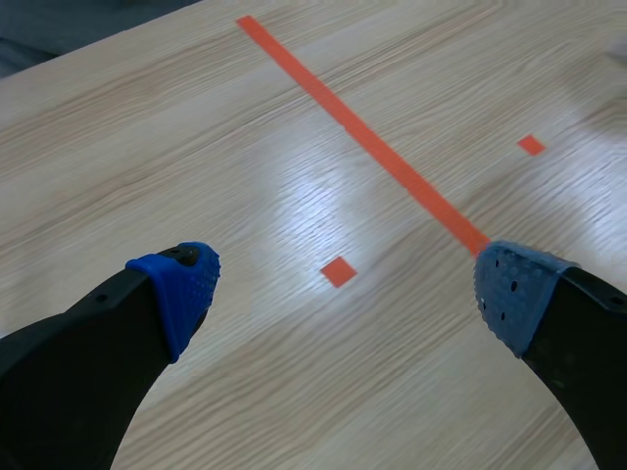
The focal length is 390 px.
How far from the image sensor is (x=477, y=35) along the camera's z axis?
419 millimetres

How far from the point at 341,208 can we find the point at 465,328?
0.430 feet

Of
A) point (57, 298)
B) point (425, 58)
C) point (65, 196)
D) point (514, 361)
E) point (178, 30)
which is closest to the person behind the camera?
point (514, 361)

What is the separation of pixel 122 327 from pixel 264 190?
0.832 feet

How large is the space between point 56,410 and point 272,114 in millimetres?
341

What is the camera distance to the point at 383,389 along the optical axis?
24.9 cm

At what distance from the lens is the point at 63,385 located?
6.7cm

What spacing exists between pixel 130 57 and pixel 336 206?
29.9 cm

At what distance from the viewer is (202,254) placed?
0.11 meters

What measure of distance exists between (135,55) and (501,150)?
1.288 ft

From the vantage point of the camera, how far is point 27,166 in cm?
35.0

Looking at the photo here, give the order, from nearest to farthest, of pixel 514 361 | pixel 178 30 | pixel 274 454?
pixel 274 454 < pixel 514 361 < pixel 178 30

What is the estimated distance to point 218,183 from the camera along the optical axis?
33.3 cm

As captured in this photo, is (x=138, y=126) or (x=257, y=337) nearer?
(x=257, y=337)

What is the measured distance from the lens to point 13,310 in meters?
0.28

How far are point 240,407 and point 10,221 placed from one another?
0.26 m

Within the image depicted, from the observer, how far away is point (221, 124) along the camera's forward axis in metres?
0.37

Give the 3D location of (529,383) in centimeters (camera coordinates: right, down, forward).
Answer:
(13.7, 9.1, 24.7)

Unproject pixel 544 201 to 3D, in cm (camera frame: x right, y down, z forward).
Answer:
(18.6, -3.4, 31.4)

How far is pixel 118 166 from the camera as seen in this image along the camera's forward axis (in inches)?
13.63

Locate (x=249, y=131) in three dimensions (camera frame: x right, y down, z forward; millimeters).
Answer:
(-64, -104, 360)

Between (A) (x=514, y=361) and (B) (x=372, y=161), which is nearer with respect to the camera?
(A) (x=514, y=361)
